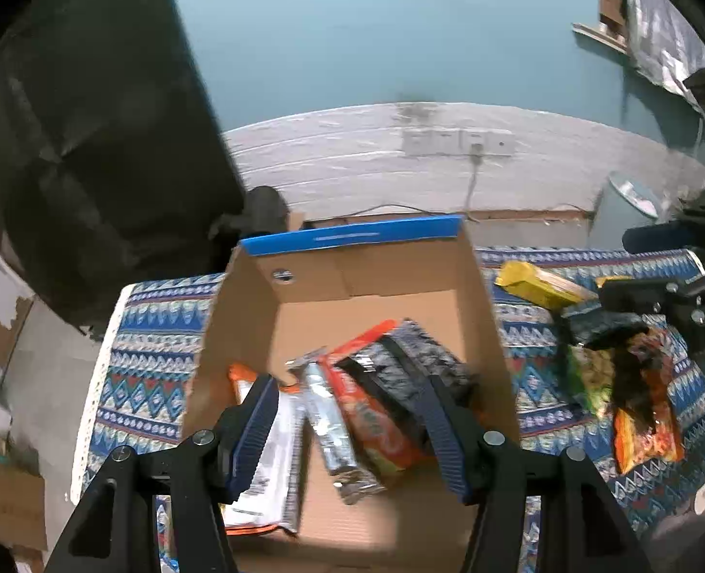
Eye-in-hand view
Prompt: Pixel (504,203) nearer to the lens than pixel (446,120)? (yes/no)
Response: No

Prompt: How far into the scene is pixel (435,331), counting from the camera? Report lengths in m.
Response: From where the picture was taken, pixel (435,331) is about 0.317 meters away.

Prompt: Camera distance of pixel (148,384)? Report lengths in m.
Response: Along the camera's viewing axis, pixel (148,384) is 0.326 meters out.

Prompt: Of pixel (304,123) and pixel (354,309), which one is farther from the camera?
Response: Between pixel (354,309) and pixel (304,123), the object deeper in the scene is pixel (304,123).

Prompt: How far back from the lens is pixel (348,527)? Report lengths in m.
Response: In camera coordinates, pixel (348,527) has a depth of 0.208 meters.

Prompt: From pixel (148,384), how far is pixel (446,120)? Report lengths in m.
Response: Pixel (446,120) lies at a distance from pixel (148,384) of about 0.898 meters.

